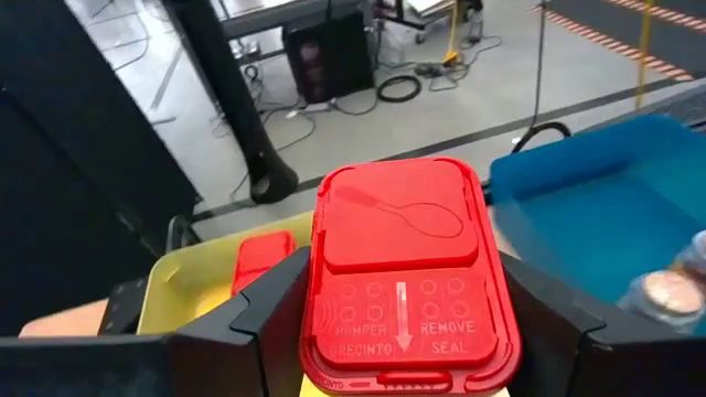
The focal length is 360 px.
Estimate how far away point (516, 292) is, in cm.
7.6
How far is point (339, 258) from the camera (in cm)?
8.5
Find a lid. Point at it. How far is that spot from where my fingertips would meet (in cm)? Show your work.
Where the fingertips would meet: at (388, 264), depth: about 11.0 cm
Lid: at (410, 326), depth: about 7.3 cm
Forward = object depth - fingertip depth = 7.3 - 11.0 = -3.7 cm
Right of the fingertips: about 0.1 cm
Down from the fingertips: about 0.7 cm
Distance = sqrt(forward^2 + right^2 + down^2) = sqrt((-3.7)^2 + 0.1^2 + 0.7^2) = 3.8 cm
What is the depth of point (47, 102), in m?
0.959
